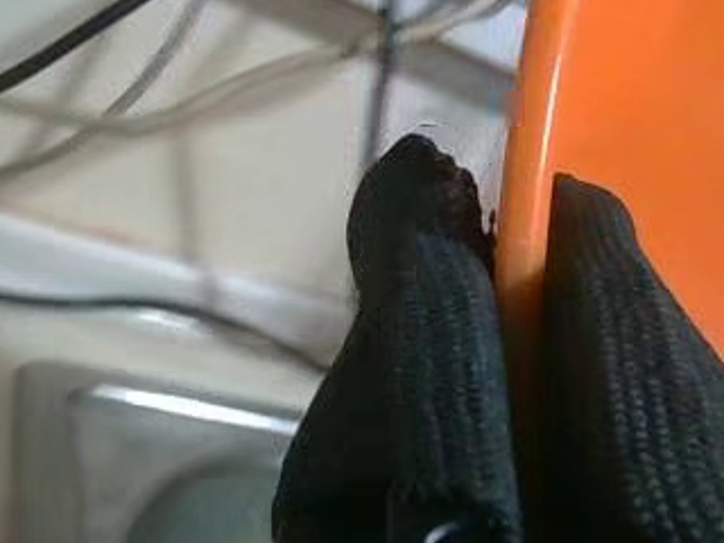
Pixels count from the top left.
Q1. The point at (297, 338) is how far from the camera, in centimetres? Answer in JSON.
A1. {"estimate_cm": 51.3}

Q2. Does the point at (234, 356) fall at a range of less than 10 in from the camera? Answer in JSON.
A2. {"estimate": false}

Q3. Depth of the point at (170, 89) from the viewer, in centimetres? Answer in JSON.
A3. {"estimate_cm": 44.4}

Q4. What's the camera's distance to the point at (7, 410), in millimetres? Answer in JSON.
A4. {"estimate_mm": 369}

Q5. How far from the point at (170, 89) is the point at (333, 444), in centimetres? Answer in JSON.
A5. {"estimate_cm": 40.3}

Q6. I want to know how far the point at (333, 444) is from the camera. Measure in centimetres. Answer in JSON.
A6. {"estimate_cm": 6.5}

